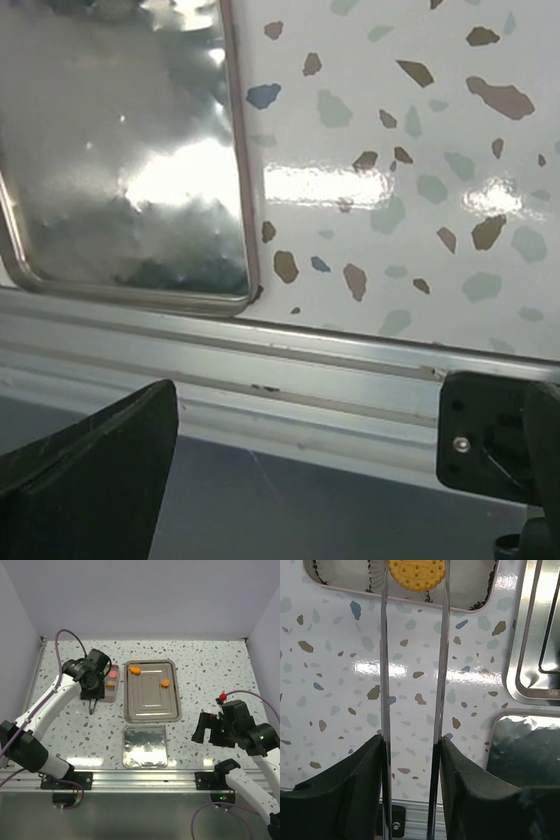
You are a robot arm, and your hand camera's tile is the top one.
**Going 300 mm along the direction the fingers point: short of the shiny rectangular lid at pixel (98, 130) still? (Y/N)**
N

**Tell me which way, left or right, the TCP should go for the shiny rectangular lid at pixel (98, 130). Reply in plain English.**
That's left.

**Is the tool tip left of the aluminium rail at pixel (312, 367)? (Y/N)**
N

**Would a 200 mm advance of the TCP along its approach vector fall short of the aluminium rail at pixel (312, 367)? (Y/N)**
N

